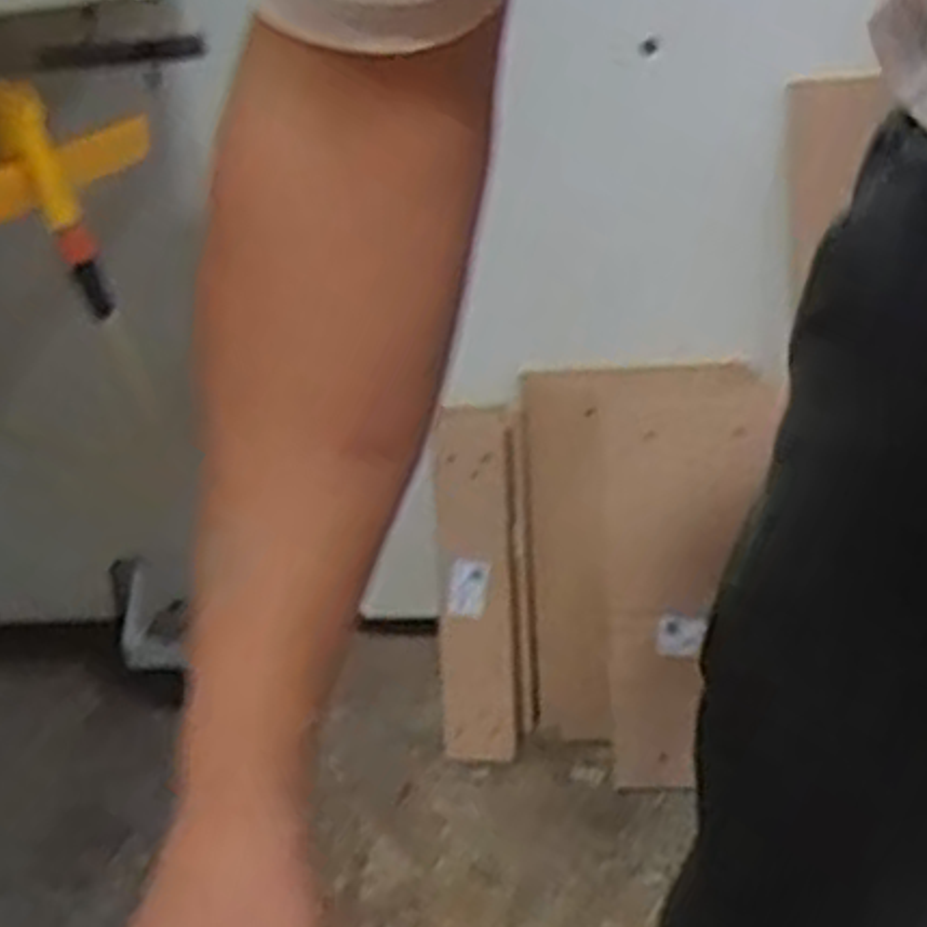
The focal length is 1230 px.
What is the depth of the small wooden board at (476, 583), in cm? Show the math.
Opposite edges: (471, 406), (483, 763)
Actual size ≈ 40.8 cm
Size in the image = sqrt((483 - 471)^2 + (763 - 406)^2) = 357 px
Depth = focal length * actual size / size in the image = 1230 * 40.8 / 357 = 140.6 cm
